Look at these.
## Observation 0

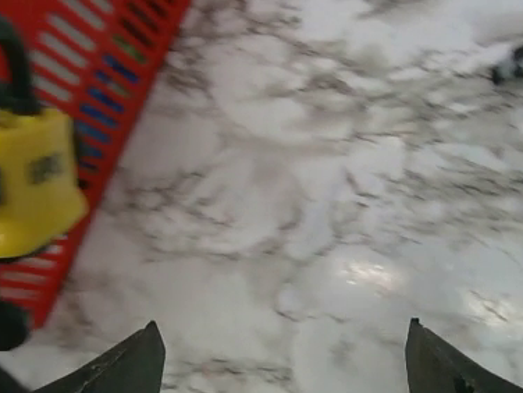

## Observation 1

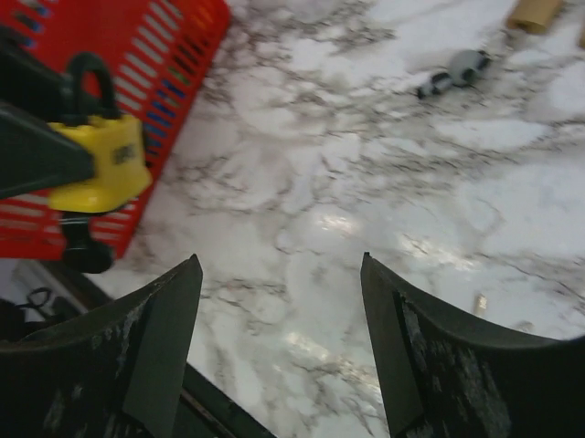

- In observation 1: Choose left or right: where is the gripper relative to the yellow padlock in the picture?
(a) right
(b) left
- a
